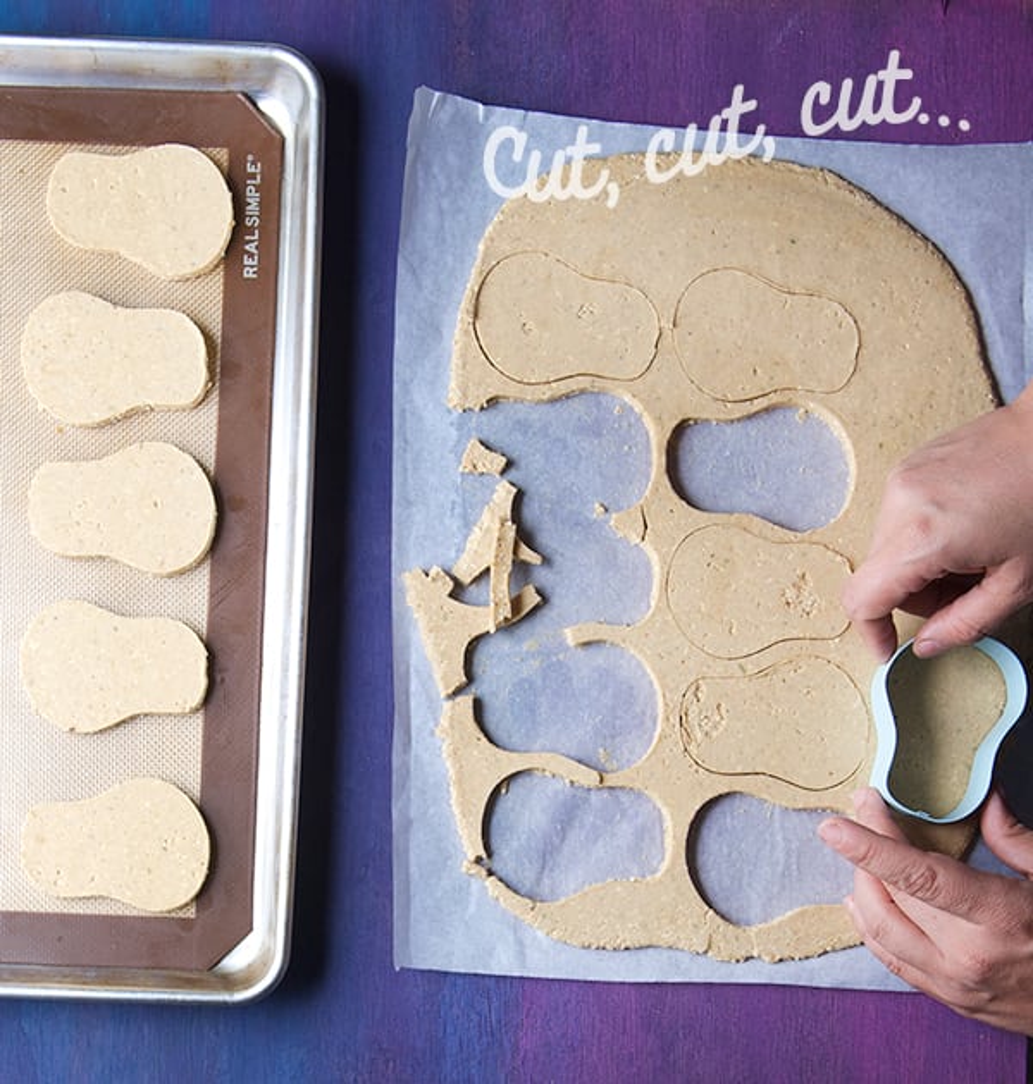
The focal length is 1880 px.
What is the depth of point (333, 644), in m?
0.65
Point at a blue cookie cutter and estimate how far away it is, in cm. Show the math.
Location: (982, 751)
Endpoints: (878, 790), (1023, 668)
Apparent size = sqrt((1023 - 878)^2 + (790 - 668)^2) = 189 px
Actual size ≈ 6.3 cm
Depth = focal length * actual size / apparent size = 1880 * 6.3 / 189 = 62.7 cm
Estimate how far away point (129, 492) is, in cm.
64.3
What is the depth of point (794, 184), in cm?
66.0
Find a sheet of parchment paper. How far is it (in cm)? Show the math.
Location: (613, 570)
Endpoints: (524, 969), (648, 129)
Apparent size = sqrt((648 - 524)^2 + (969 - 129)^2) = 849 px
Actual size ≈ 29.4 cm
Depth = focal length * actual size / apparent size = 1880 * 29.4 / 849 = 65.1 cm
